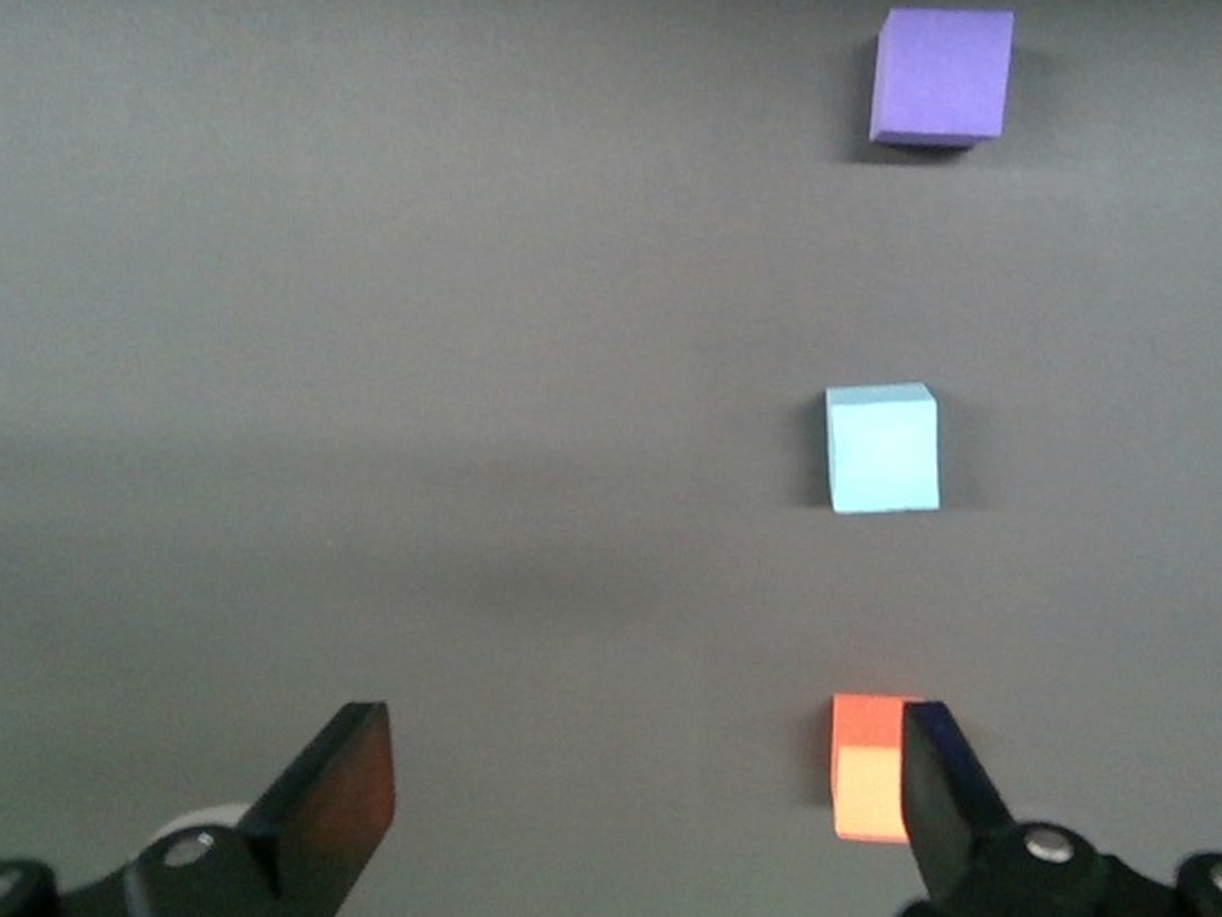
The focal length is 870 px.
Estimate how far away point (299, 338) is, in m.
0.572
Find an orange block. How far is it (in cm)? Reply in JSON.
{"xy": [863, 720], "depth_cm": 55.3}
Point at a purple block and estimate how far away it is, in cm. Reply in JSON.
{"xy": [942, 61], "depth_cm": 44.3}
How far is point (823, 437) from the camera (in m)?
0.547
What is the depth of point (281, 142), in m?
0.546
